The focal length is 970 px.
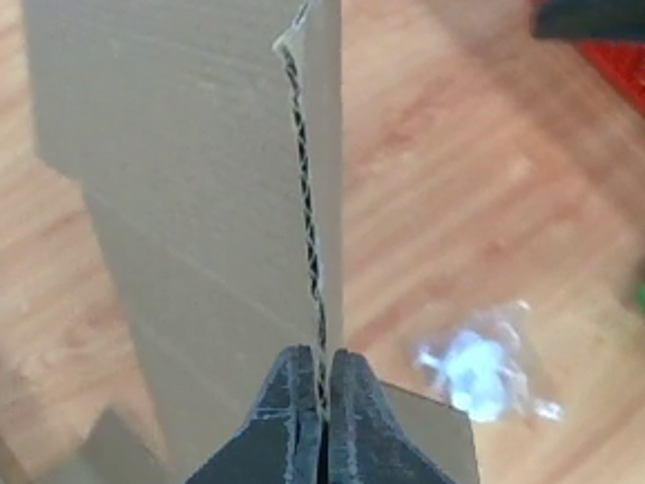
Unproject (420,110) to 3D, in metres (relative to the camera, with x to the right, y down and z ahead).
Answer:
(0.069, -0.093, 0.684)

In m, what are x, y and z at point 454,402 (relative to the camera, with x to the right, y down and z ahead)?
(0.082, 0.100, 0.599)

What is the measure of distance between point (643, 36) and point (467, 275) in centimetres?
38.7

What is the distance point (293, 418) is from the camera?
113 mm

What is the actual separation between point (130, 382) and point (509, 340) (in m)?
0.241

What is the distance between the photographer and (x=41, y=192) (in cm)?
62.1

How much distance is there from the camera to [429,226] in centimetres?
64.8

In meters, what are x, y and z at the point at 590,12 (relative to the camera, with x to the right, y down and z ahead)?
(0.070, -0.060, 0.250)

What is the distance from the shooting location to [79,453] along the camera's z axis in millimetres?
558

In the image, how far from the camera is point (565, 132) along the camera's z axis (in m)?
0.693

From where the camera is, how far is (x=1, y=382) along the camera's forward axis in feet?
1.871

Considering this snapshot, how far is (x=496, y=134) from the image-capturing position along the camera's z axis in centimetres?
68.4

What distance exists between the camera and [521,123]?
0.691m

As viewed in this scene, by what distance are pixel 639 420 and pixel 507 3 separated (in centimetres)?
32.5

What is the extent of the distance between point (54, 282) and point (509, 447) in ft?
0.983

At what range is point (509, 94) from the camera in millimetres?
700
